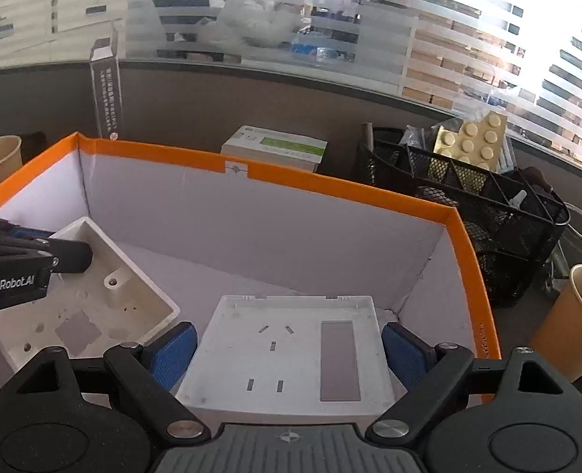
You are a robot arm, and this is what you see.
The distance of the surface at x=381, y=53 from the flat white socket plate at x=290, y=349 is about 27.5 cm.
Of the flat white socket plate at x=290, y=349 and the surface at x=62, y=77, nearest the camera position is the flat white socket plate at x=290, y=349.
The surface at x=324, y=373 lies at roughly 12.7 cm from the camera.
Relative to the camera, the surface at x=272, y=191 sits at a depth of 21.9 cm.
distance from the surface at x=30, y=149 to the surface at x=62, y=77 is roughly 11.1 cm
